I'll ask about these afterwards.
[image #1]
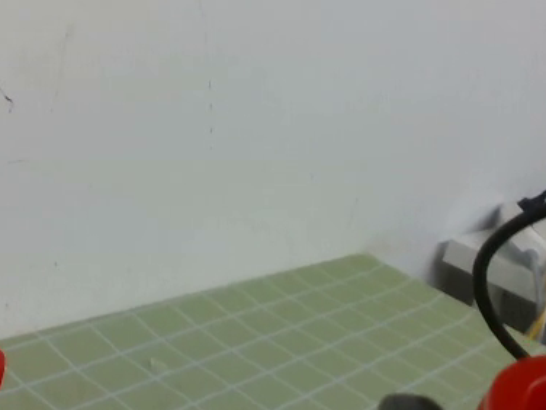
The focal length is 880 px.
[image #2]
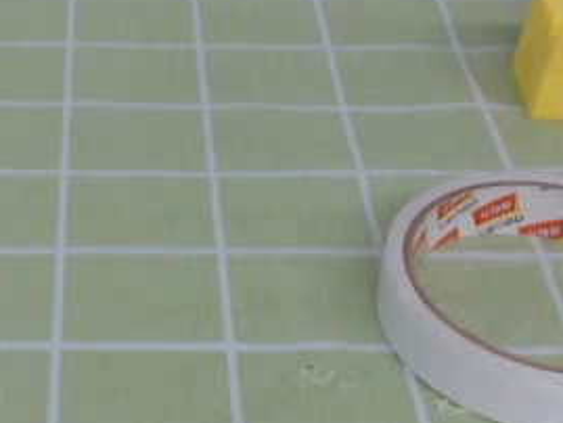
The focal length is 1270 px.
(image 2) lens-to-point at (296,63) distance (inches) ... 20
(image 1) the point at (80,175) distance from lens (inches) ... 26
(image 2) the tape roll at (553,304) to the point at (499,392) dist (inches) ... 2
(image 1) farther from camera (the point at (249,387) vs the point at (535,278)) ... point at (535,278)
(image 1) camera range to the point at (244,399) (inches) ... 26
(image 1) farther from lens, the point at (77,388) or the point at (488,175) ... point at (488,175)
